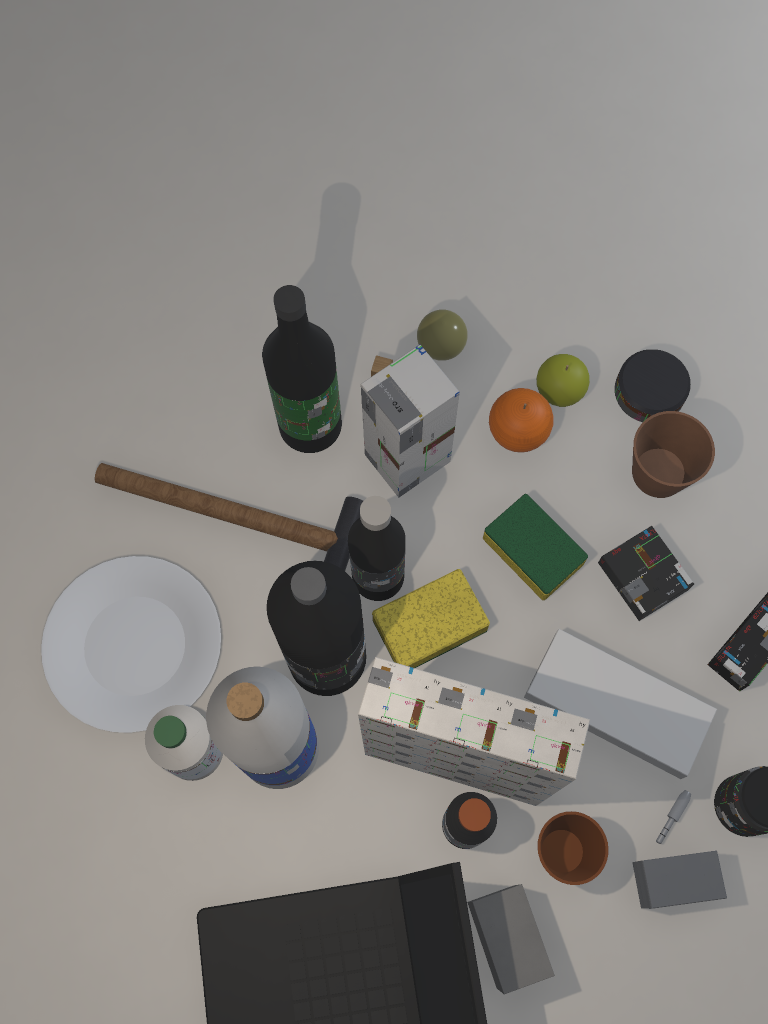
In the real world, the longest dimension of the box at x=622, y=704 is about 0.2 m.
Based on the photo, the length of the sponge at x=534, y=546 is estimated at 0.1 m.
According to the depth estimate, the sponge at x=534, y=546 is 1.3 m from the camera.
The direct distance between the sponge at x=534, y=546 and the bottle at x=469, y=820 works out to 0.3 m.
